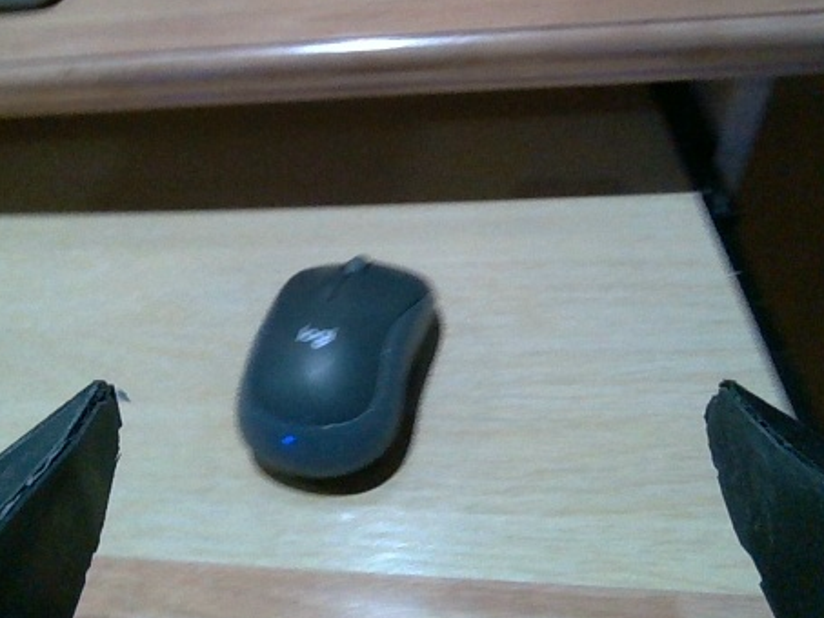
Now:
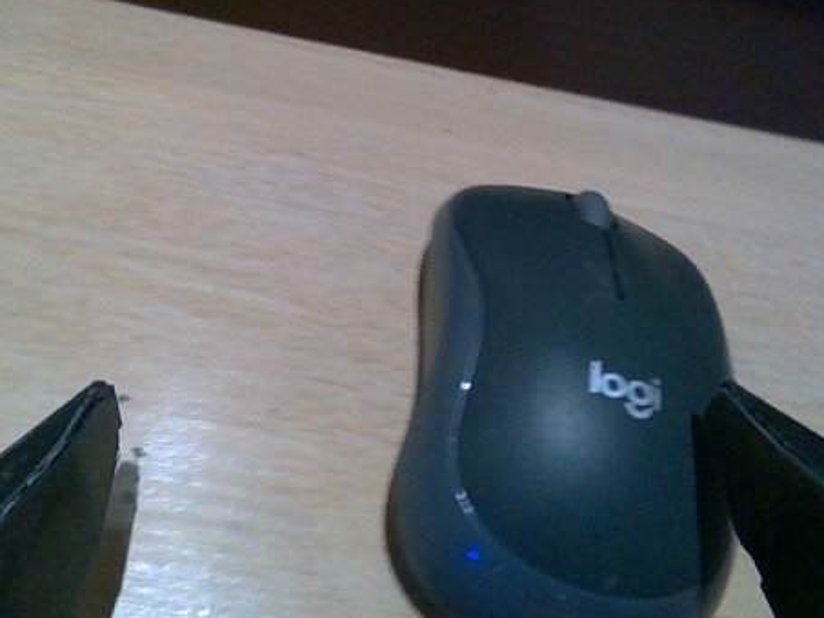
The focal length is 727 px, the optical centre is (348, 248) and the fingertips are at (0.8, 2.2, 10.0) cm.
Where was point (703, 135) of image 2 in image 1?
[504, 210]
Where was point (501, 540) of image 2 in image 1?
[262, 410]
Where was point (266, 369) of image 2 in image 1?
[202, 377]
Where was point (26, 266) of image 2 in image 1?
[94, 349]
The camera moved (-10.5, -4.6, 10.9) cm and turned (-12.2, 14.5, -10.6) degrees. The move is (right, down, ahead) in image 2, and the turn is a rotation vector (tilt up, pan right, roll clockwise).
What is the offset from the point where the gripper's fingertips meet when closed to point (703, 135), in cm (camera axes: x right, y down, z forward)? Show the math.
Match in image 1: (504, 210)
Lens distortion: small
Without the rotation = (504, 210) rotated by (12.2, -14.5, 10.6) degrees = (339, 66)
Parallax in x = 339 - 703 = -364 px
Pixels from centre = 339 - 348 = -9 px
Depth = (focal length × move right - pixels from centre × move ahead) / parallax = (727 × (-10.5) - (-9) × 10.9) / (-364) = (-7633.5 - (-98.1)) / (-364) = -7535.4 / (-364) = 20.7 cm
Right of the camera = (x - centre x) × depth / focal length = (703 - 348) × 20.7 / 727 = 10.1 cm
Down from the camera = (y - centre y) × depth / focal length = (135 - 248) × 20.7 / 727 = -3.2 cm
Offset = (right, down, depth) - fingertips = (10.1, -3.2, 20.7) - (0.8, 2.2, 10.0) = (9.3, -5.4, 10.7) cm
Between the fingers? no
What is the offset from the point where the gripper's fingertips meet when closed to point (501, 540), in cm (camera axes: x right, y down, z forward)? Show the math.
Match in image 1: (262, 410)
Lens distortion: small
Without the rotation = (262, 410) rotated by (12.2, -14.5, 10.6) degrees = (54, 221)
Parallax in x = 54 - 501 = -447 px
Pixels from centre = 54 - 348 = -294 px
Depth = (focal length × move right - pixels from centre × move ahead) / parallax = (727 × (-10.5) - (-294) × 10.9) / (-447) = (-7633.5 - (-3204.6)) / (-447) = -4428.9 / (-447) = 9.9 cm
Right of the camera = (x - centre x) × depth / focal length = (501 - 348) × 9.9 / 727 = 2.1 cm
Down from the camera = (y - centre y) × depth / focal length = (540 - 248) × 9.9 / 727 = 4.0 cm
Offset = (right, down, depth) - fingertips = (2.1, 4.0, 9.9) - (0.8, 2.2, 10.0) = (1.3, 1.8, -0.1) cm
Between the fingers? maybe
